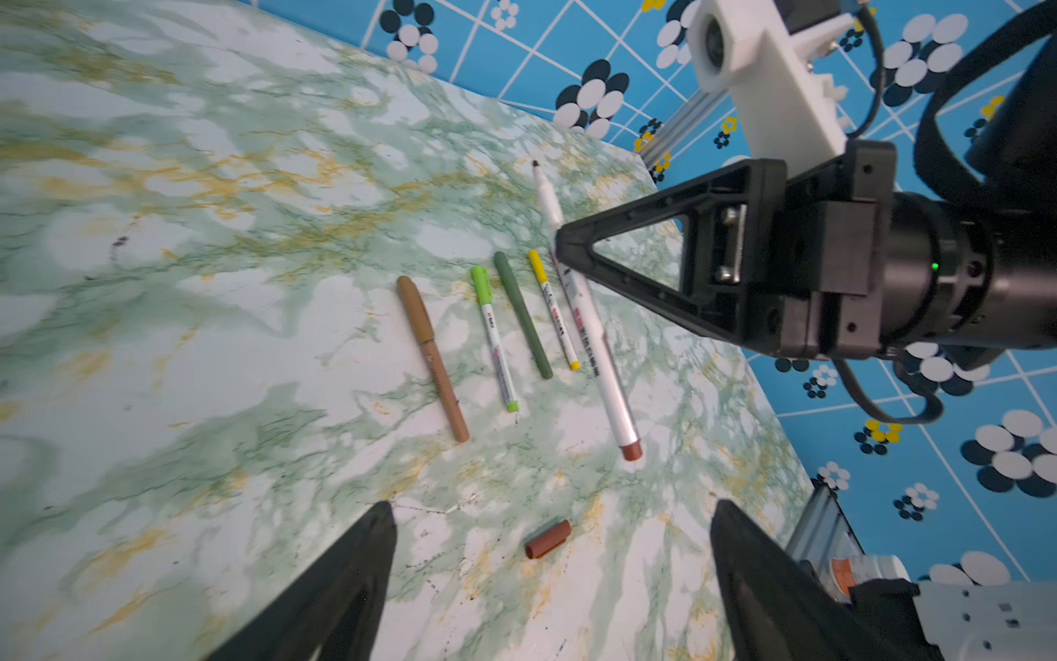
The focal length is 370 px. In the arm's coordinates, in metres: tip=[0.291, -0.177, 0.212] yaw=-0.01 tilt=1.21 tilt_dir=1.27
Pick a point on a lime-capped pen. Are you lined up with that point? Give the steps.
Lime-capped pen: at (479, 271)
Going straight down, the gripper lands at: (348, 572)
Offset right in the picture ≈ 0.049 m
Offset up in the picture ≈ 0.236 m
Picture right, in the arm's axes = (cos(yaw), sin(yaw)) = (cos(-0.01), sin(-0.01)) = (1.000, -0.010)
Picture up, in the arm's axes = (-sin(yaw), cos(yaw)) = (0.010, 1.000)
Move = offset right * picture right + offset up * picture up = 0.049 * (1.000, -0.010) + 0.236 * (0.010, 1.000) = (0.051, 0.236) m
Target = tip + move = (0.291, -0.177) + (0.051, 0.236) = (0.342, 0.059) m
Distance to move = sqrt(0.051^2 + 0.236^2) = 0.241 m
Lined up (within 0.02 m)? 0.241 >= 0.02, so no
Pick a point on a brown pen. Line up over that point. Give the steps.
Brown pen: at (405, 287)
Going straight down, the gripper lands at: (348, 572)
Offset right in the picture ≈ -0.015 m (measured in the arm's xy plane; from this camera angle, the point appears right of the landing spot)
Offset up in the picture ≈ 0.187 m
Picture right, in the arm's axes = (cos(yaw), sin(yaw)) = (cos(-0.01), sin(-0.01)) = (1.000, -0.010)
Picture up, in the arm's axes = (-sin(yaw), cos(yaw)) = (0.010, 1.000)
Move = offset right * picture right + offset up * picture up = -0.015 * (1.000, -0.010) + 0.187 * (0.010, 1.000) = (-0.013, 0.187) m
Target = tip + move = (0.291, -0.177) + (-0.013, 0.187) = (0.278, 0.010) m
Distance to move = sqrt((-0.013)^2 + 0.187^2) = 0.187 m
Lined up before the move (within 0.02 m)? 0.187 >= 0.02, so no
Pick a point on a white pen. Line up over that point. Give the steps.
White pen: at (574, 283)
Going straight down, the gripper lands at: (348, 572)
Offset right in the picture ≈ 0.020 m
Offset up in the picture ≈ 0.089 m
Picture right, in the arm's axes = (cos(yaw), sin(yaw)) = (cos(-0.01), sin(-0.01)) = (1.000, -0.010)
Picture up, in the arm's axes = (-sin(yaw), cos(yaw)) = (0.010, 1.000)
Move = offset right * picture right + offset up * picture up = 0.020 * (1.000, -0.010) + 0.089 * (0.010, 1.000) = (0.021, 0.089) m
Target = tip + move = (0.291, -0.177) + (0.021, 0.089) = (0.312, -0.088) m
Distance to move = sqrt(0.021^2 + 0.089^2) = 0.091 m
Lined up before the move (within 0.02 m)? 0.091 >= 0.02, so no
